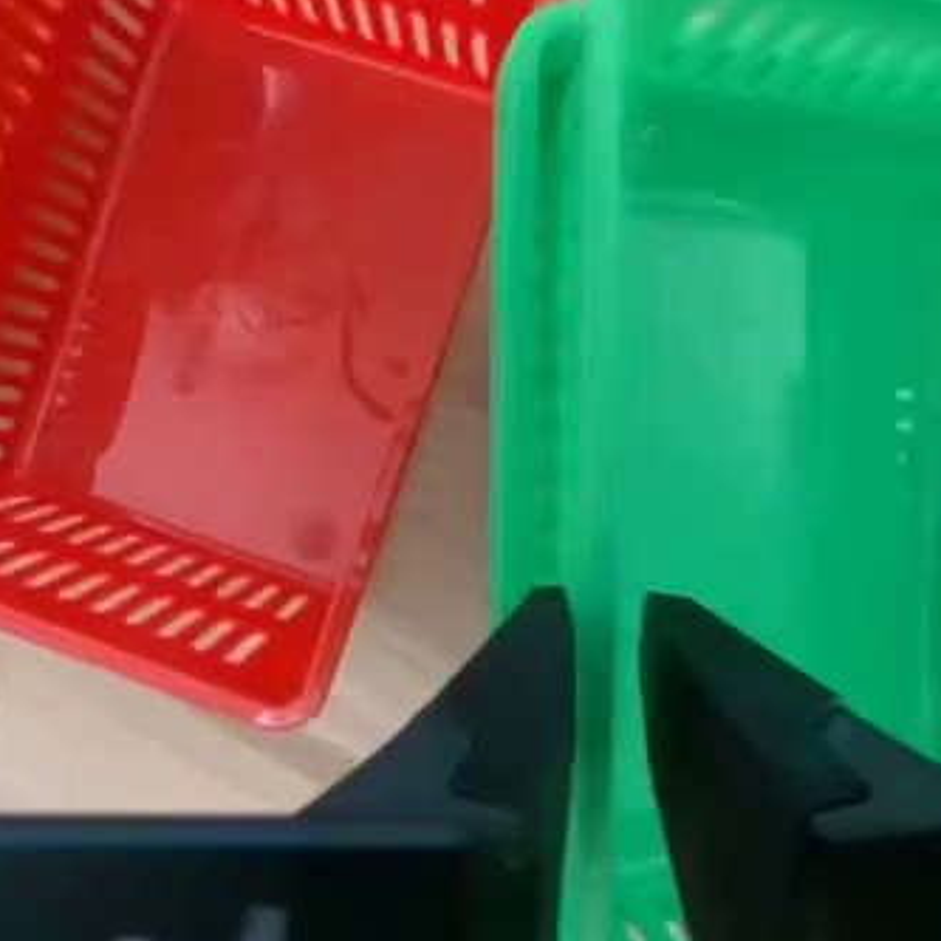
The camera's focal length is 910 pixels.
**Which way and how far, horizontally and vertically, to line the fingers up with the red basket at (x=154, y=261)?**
The offset is 110 mm to the left and 21 mm up.

